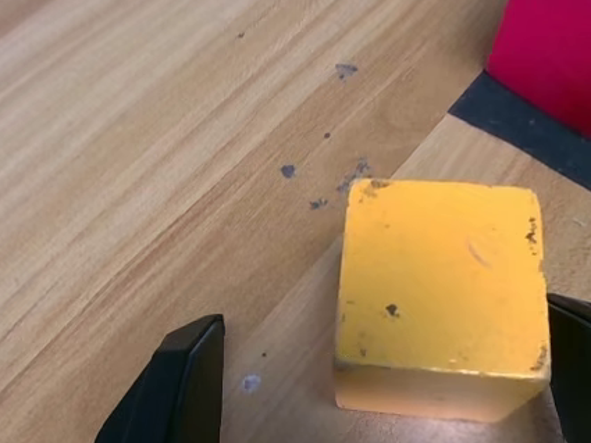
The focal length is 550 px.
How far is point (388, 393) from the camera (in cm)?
11.1
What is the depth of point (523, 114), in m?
0.163
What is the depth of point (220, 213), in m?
0.152
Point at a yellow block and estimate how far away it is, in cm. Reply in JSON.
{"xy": [441, 296], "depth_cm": 9.9}
